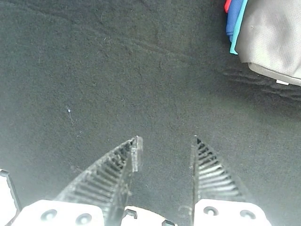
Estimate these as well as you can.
| depth to the grey shirt at column 273, row 38 (millimeters) | 190 |
| Euclidean distance the grey shirt at column 273, row 38 to pixel column 271, row 176 (millimeters) | 190 |
| pixel column 271, row 176 camera distance (millimeters) | 288 |
| pixel column 41, row 56 observed depth (millimeters) | 272 |
| pixel column 115, row 95 distance from lens (millimeters) | 276 |
| lens-to-pixel column 130, row 66 distance (millimeters) | 271 |
